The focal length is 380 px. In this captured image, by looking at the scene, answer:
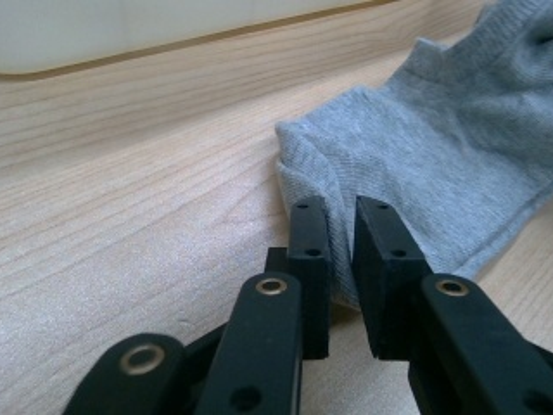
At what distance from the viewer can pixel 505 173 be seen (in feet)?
0.46

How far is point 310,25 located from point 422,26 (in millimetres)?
75

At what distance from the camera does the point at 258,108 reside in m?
0.15

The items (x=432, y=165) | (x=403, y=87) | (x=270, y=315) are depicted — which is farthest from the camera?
(x=403, y=87)

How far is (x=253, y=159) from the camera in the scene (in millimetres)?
136

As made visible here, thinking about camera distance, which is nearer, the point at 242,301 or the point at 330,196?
the point at 242,301

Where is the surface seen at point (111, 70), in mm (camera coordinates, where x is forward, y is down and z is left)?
(148, -53, 63)

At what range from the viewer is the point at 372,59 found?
0.612ft

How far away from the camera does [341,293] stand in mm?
91

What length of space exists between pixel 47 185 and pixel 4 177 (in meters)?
0.01

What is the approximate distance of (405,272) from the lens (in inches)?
2.76

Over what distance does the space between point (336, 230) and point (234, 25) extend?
0.12 meters

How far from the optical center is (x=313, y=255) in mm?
75

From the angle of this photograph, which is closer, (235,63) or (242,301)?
(242,301)

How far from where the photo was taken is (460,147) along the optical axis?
0.14 metres

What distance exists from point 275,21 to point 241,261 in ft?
0.42

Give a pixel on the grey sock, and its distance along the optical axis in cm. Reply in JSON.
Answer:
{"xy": [470, 147], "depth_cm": 14.7}

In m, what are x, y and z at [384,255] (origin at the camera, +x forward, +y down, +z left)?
(0.072, 0.009, -0.021)
